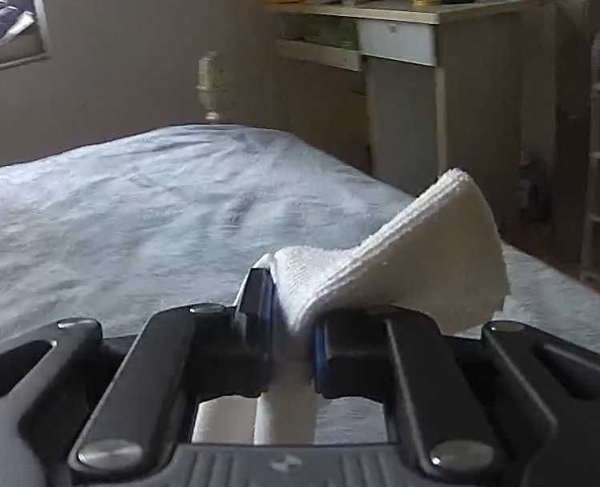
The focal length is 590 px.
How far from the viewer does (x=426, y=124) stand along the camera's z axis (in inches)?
55.97

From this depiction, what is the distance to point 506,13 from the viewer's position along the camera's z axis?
128.4 cm

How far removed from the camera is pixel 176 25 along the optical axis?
5.408 ft

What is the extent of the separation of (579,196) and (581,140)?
149 millimetres

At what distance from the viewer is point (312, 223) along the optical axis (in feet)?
2.443

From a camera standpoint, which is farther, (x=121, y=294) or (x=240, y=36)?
(x=240, y=36)

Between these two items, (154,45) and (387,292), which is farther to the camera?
(154,45)

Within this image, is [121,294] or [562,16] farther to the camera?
[562,16]

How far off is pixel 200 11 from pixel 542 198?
113.0 cm

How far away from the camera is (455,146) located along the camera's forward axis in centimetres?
136.9

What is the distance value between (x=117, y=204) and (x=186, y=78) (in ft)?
2.908

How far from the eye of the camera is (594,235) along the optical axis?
140.9 centimetres

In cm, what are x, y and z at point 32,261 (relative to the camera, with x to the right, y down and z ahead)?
(-35.6, 3.1, 74.2)

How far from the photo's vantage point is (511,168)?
4.898 ft

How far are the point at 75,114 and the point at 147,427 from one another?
1703mm

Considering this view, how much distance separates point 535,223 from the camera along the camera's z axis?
161.1cm

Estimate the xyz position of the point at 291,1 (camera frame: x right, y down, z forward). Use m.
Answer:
(-0.025, -0.709, 1.651)
